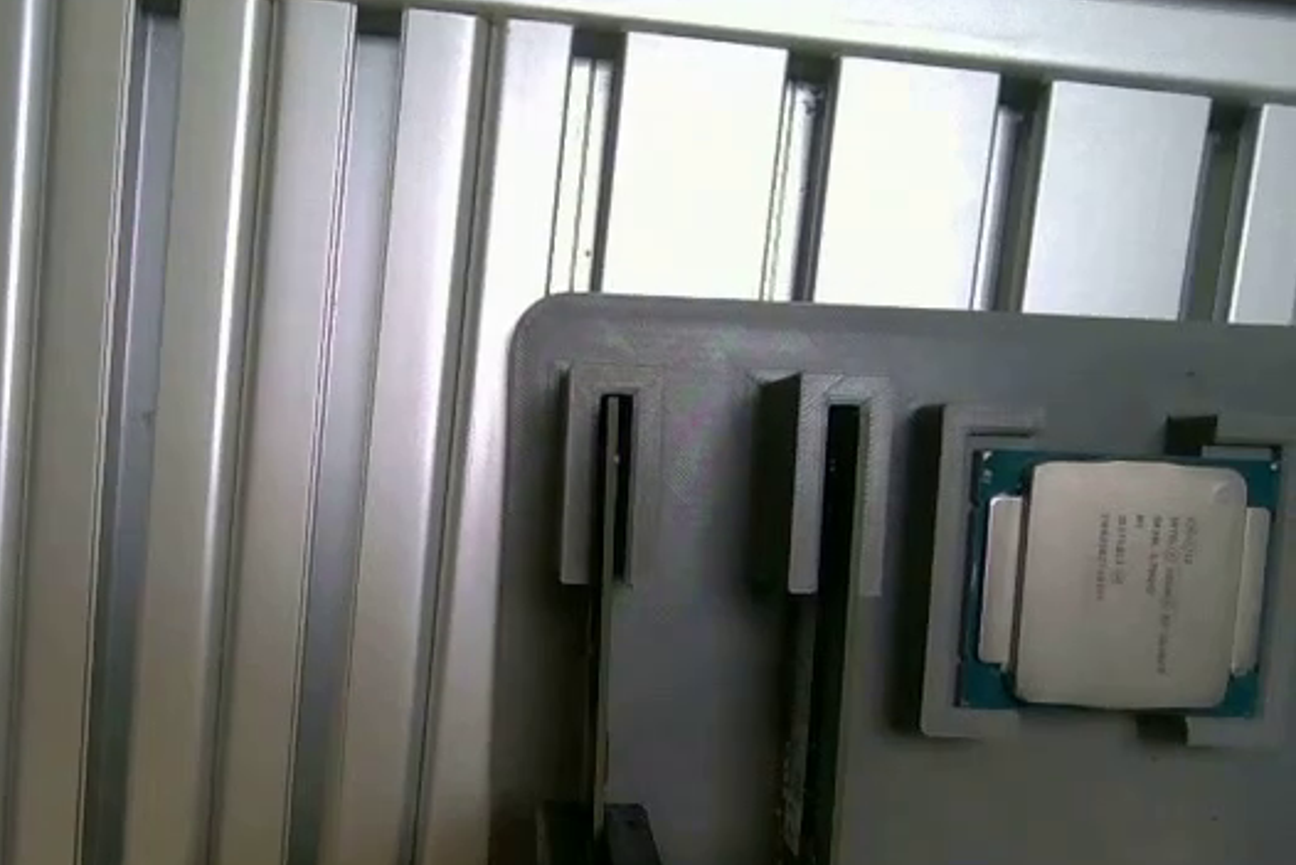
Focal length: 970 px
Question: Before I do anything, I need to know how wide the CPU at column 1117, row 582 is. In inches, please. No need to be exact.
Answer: Roughly 2in.

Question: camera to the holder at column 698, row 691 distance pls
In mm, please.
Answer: Close to 177mm.

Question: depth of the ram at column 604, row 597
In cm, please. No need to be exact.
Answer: Close to 15cm.

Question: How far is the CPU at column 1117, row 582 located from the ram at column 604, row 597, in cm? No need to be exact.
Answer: That's roughly 9cm.

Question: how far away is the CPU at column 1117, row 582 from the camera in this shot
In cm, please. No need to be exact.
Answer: Estimated at 16cm.

